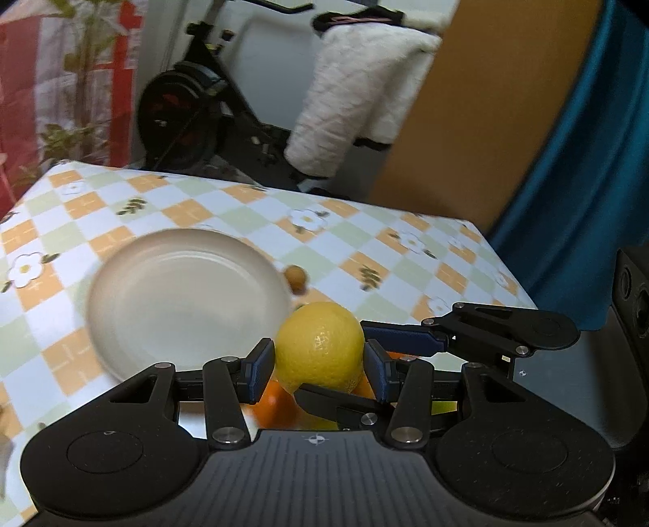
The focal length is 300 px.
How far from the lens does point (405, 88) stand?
692 mm

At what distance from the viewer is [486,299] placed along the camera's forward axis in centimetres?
43.9

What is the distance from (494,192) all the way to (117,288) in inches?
29.39

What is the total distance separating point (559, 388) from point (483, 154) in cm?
62.6

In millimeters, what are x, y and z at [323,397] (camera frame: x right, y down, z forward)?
(3, 56, 131)

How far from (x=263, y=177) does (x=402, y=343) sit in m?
1.085

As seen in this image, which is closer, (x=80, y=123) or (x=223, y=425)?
(x=223, y=425)

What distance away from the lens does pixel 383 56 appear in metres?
0.605

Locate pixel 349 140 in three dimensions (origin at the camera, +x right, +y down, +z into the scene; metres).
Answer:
(0.089, -0.369, 0.773)

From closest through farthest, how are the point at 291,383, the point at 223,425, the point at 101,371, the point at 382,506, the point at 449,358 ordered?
the point at 382,506 → the point at 223,425 → the point at 291,383 → the point at 101,371 → the point at 449,358

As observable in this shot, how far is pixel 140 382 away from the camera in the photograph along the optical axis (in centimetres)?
8.2

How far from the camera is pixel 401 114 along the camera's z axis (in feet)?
2.417

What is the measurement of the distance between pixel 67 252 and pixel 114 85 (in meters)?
0.766

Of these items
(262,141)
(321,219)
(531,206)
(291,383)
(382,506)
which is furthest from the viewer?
(262,141)

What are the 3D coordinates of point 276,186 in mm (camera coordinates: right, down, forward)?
(-159, -345, 1143)

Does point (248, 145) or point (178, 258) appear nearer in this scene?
point (178, 258)

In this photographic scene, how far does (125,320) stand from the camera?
0.761ft

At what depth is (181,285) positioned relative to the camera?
0.283 meters

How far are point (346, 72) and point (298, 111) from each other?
579mm

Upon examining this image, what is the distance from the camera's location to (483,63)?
0.446m

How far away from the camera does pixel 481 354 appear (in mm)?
150

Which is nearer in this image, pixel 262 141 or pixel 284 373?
pixel 284 373

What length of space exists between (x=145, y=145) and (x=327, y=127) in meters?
0.919
